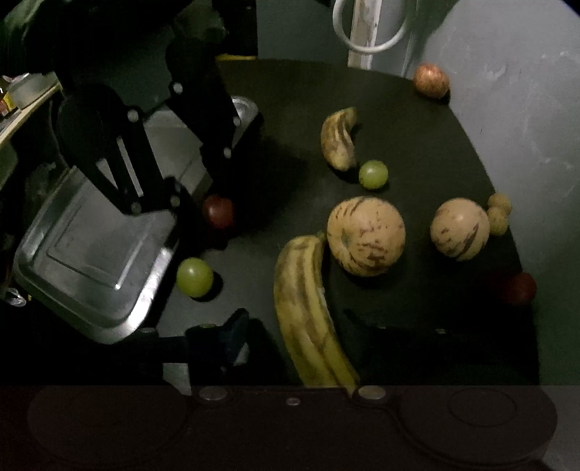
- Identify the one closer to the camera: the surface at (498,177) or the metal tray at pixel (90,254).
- The metal tray at pixel (90,254) is the nearer one.
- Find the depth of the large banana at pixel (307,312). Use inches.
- 5.6 in, roughly.
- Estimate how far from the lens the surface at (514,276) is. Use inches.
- That's 6.9 in.
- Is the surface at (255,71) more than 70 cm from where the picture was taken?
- no
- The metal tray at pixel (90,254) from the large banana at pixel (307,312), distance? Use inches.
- They're about 7.9 in apart.
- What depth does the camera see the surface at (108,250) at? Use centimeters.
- Somewhere near 19.9 cm.
